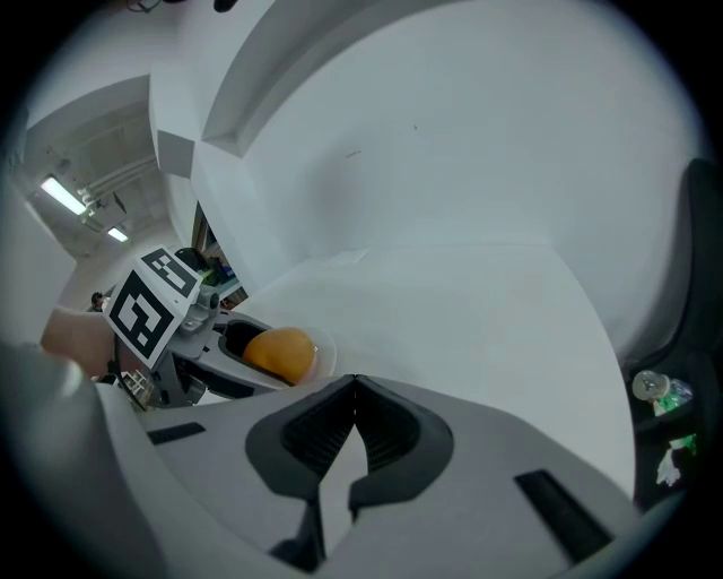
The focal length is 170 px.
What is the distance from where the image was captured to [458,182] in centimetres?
29.8

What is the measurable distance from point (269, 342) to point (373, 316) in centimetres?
15.4

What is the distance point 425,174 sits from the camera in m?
0.32

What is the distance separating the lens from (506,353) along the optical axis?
5.55 inches

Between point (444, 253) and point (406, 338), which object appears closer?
point (406, 338)

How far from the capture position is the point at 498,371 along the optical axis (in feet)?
0.43

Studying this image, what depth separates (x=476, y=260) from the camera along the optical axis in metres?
0.30

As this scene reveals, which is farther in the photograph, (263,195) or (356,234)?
(263,195)

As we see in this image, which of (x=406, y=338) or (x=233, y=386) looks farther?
(x=406, y=338)

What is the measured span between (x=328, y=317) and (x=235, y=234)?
0.68 m

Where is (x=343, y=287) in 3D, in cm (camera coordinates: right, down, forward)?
(-3.7, -0.2, 37.5)

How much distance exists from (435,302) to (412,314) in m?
0.04

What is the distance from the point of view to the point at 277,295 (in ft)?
1.51

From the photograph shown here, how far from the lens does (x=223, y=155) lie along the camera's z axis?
20.97 inches

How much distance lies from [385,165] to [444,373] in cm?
43.4

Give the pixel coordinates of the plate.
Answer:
(323,351)

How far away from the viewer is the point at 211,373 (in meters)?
0.11

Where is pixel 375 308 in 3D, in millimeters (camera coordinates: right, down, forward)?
(24, 32, 281)
